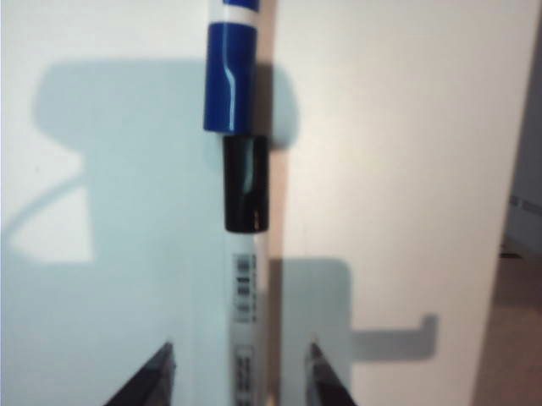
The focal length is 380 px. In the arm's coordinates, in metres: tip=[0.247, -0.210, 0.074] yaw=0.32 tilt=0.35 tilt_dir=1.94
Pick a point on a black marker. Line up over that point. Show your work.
Black marker: pixel (244, 321)
Spot straight below the gripper: (252, 302)
Error right in the picture: about -0.003 m
Error up in the picture: about -0.006 m
Picture right, in the arm's axes = (cos(yaw), sin(yaw)) = (cos(0.32), sin(0.32)) = (0.949, 0.315)
Picture up, in the arm's axes = (-sin(yaw), cos(yaw)) = (-0.315, 0.949)
Move = error right * picture right + error up * picture up = -0.003 * (0.949, 0.315) + (-0.006) * (-0.315, 0.949) = (-0.001, -0.007) m
Target = tip + move = (0.247, -0.210) + (-0.001, -0.007) = (0.246, -0.217) m
Distance to move = sqrt((-0.001)^2 + (-0.007)^2) = 0.007 m
Already lined up (within 0.02 m)? 0.007 < 0.02, so yes
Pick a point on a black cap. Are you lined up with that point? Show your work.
Black cap: pixel (246, 184)
Spot straight below the gripper: (252, 302)
Error right in the picture: about -0.003 m
Error up in the picture: about 0.040 m
Picture right, in the arm's axes = (cos(yaw), sin(yaw)) = (cos(0.32), sin(0.32)) = (0.949, 0.315)
Picture up, in the arm's axes = (-sin(yaw), cos(yaw)) = (-0.315, 0.949)
Move = error right * picture right + error up * picture up = -0.003 * (0.949, 0.315) + 0.040 * (-0.315, 0.949) = (-0.015, 0.037) m
Target = tip + move = (0.247, -0.210) + (-0.015, 0.037) = (0.232, -0.173) m
Distance to move = sqrt((-0.015)^2 + 0.037^2) = 0.040 m
Lined up (within 0.02 m)? 0.040 >= 0.02, so no
